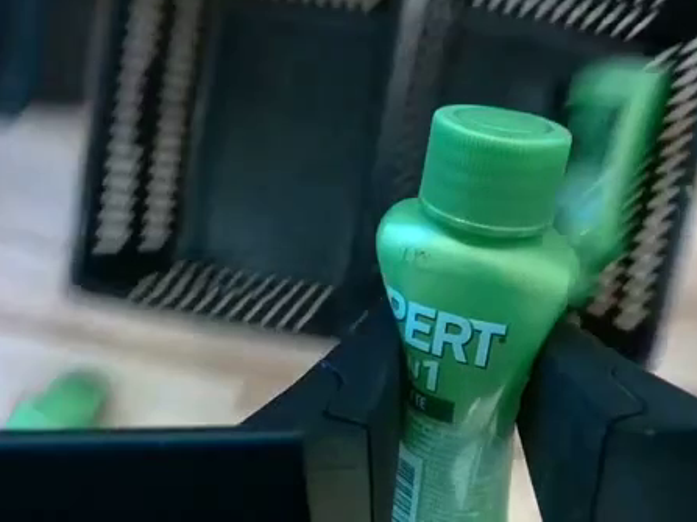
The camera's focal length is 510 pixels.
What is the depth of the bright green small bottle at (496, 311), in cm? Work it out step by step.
Actual span ~ 2.6 cm
Edges: (397, 317), (565, 307)
Apparent span = sqrt((565 - 397)**2 + (317 - 307)**2) = 168 px
Depth = focal length * actual span / apparent span = 510 * 2.6 / 168 = 7.9 cm
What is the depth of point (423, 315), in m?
0.08
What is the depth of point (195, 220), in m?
0.24
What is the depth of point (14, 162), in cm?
24.3
